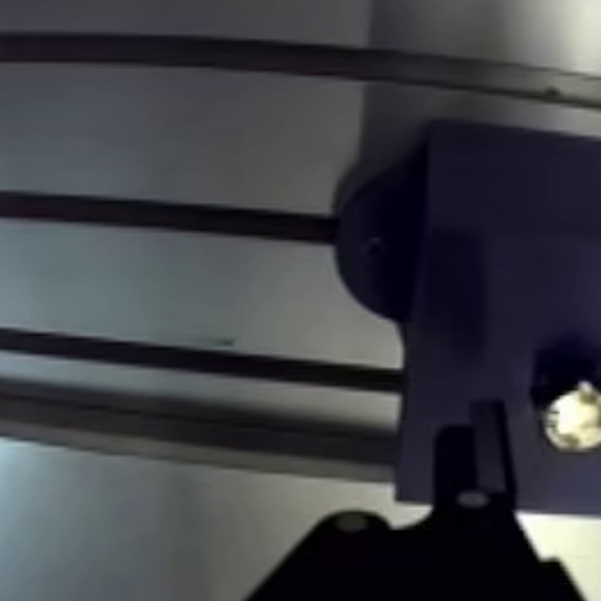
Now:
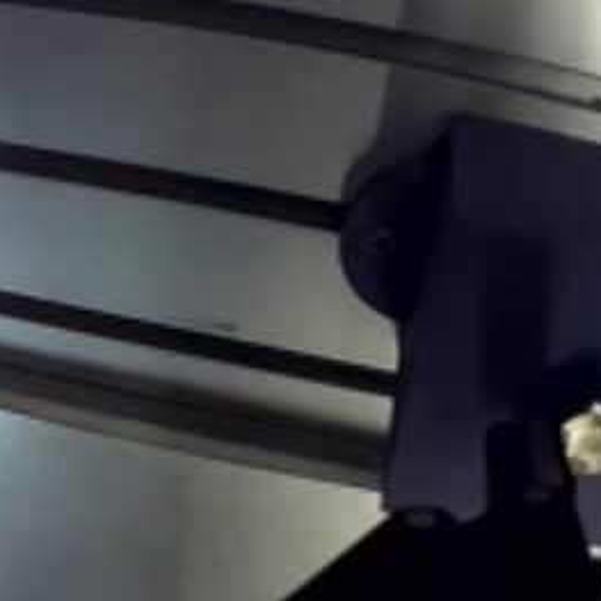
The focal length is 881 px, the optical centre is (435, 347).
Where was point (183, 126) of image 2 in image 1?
[164, 158]
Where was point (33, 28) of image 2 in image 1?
[12, 81]
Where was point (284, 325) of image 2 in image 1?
[281, 335]
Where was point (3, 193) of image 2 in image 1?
[3, 237]
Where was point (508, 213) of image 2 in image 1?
[466, 215]
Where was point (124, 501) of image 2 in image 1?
[149, 516]
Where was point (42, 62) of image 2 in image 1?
[24, 112]
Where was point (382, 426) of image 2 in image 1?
[392, 422]
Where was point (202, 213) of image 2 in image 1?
[191, 238]
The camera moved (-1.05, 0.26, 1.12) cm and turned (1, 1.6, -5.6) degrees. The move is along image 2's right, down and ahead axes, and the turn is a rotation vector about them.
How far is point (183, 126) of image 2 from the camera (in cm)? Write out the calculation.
Match in image 1: (164, 158)
Lens distortion: too large to triangulate
Estimated depth ≈ 22.2 cm
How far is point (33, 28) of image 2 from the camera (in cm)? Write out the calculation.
Match in image 1: (12, 81)
Lens distortion: too large to triangulate
Estimated depth ≈ 20.7 cm
